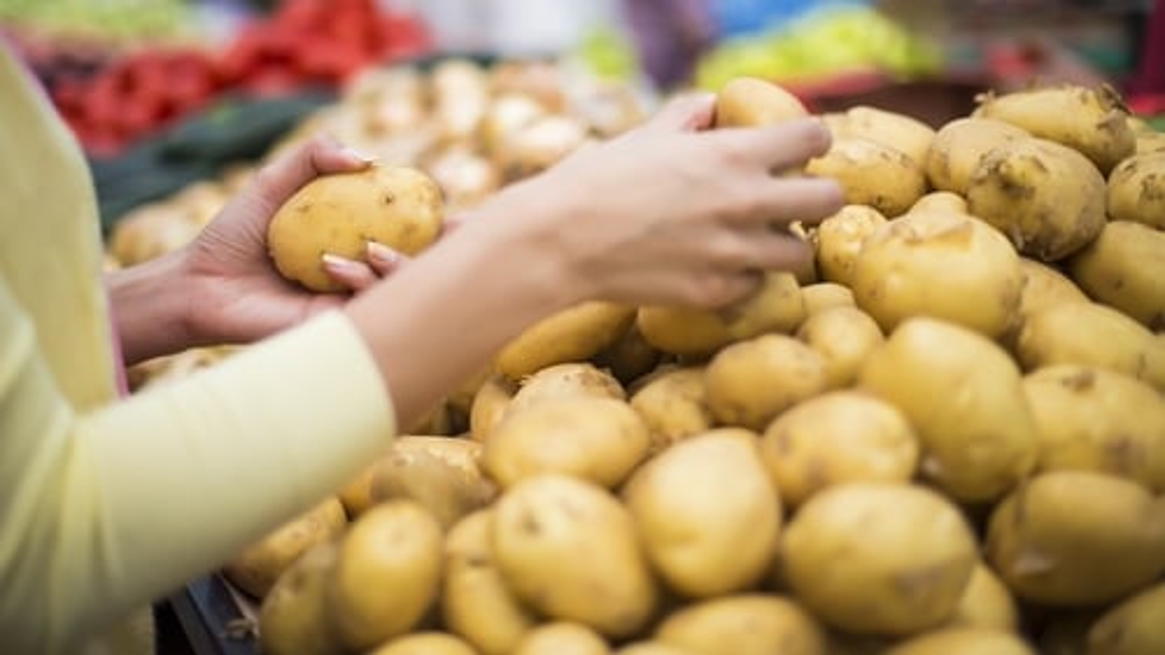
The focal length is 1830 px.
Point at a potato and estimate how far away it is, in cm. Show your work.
Pixel: (879, 558)
Opposite edges: (781, 551), (975, 565)
Apparent size = √((975 − 781)² + (565 − 551)²) = 195 px
Actual size ≈ 8.5 cm
Distance from the camera = focal length × actual size / apparent size = 1830 × 8.5 / 195 = 79.8 cm
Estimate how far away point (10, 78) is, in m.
0.877
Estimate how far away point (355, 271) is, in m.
1.021
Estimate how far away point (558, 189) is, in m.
0.852
